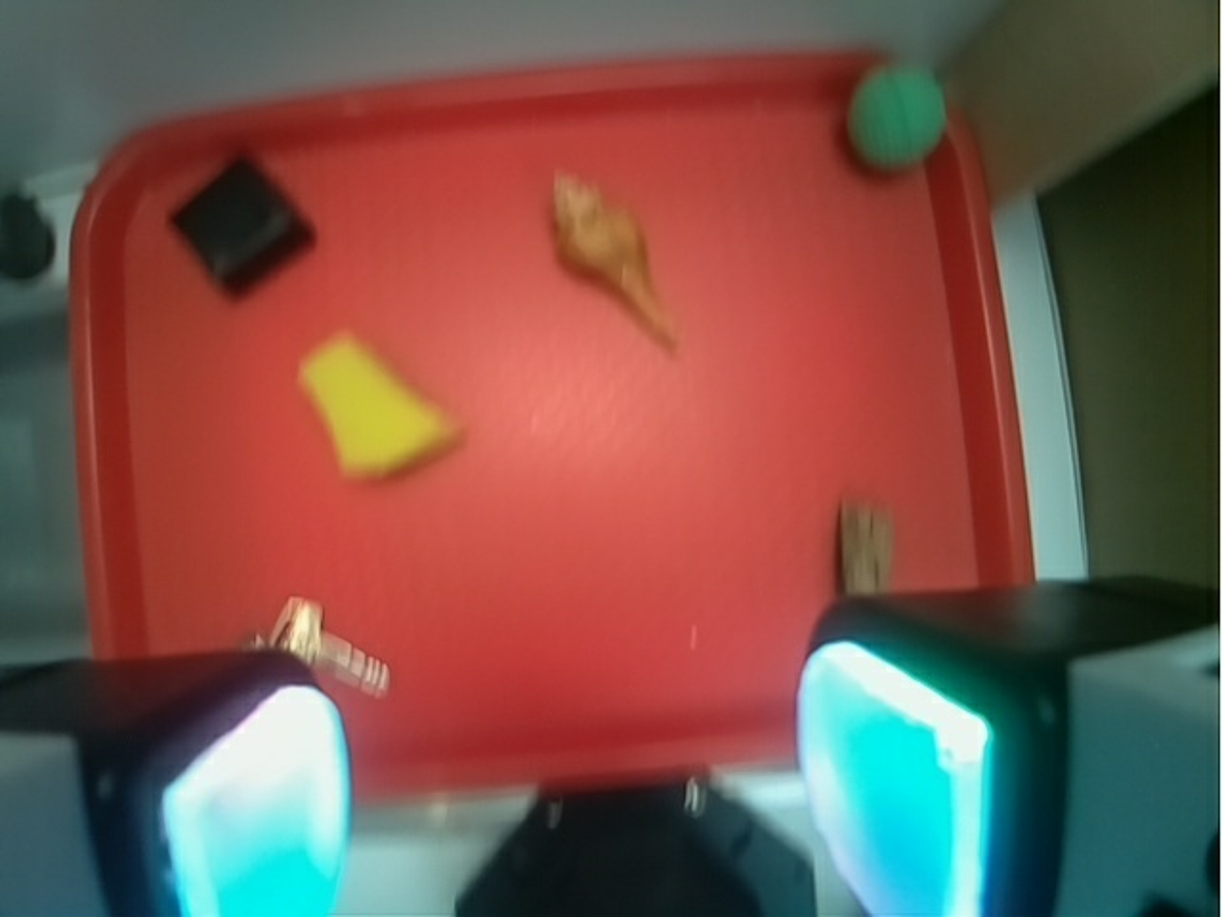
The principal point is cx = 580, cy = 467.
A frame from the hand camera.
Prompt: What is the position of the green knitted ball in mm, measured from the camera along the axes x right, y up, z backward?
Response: (135, 152, -255)

